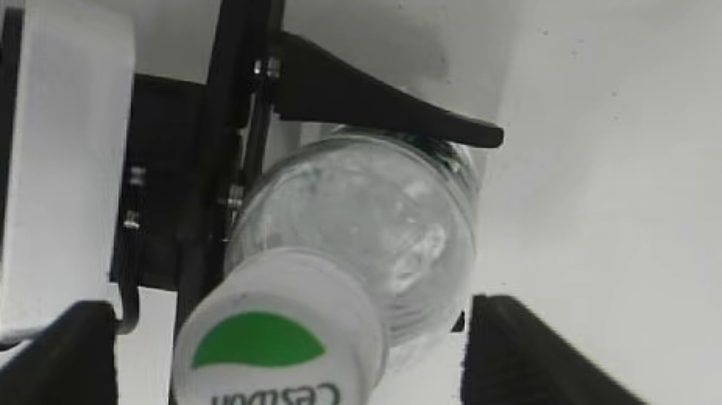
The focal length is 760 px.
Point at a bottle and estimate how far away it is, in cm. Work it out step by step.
Location: (353, 246)
Endpoints: (228, 246), (429, 347)
Size in pixels = sqrt((429 - 228)**2 + (347 - 246)**2) = 225 px
True size ~ 5.0 cm
Depth = focal length * true size / size in pixels = 760 * 5.0 / 225 = 16.9 cm
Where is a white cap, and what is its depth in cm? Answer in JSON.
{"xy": [281, 354], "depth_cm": 10.8}
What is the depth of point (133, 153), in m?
0.198
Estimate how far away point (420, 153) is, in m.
0.180
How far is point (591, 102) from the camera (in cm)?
26.2
